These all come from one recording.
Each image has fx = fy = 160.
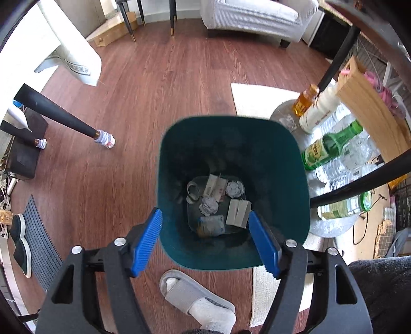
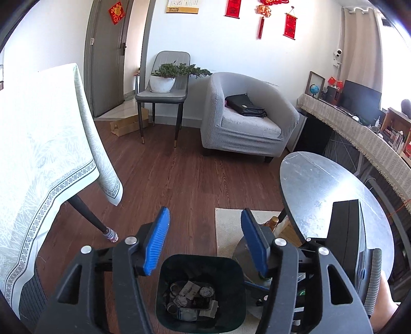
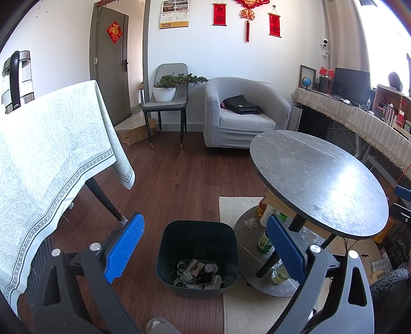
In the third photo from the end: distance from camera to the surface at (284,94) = 629 millimetres
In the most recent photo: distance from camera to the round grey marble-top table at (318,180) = 284 millimetres
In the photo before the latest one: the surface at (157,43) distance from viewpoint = 1141 millimetres
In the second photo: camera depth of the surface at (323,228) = 207 millimetres
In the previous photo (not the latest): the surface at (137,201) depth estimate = 826 millimetres
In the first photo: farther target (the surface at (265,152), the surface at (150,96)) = the surface at (150,96)
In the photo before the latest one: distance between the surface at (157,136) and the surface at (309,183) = 1393 millimetres
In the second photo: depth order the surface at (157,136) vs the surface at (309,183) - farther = the surface at (157,136)
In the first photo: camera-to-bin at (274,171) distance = 312 millimetres
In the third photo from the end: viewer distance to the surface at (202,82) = 630 millimetres
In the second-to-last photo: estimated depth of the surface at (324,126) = 1323 millimetres
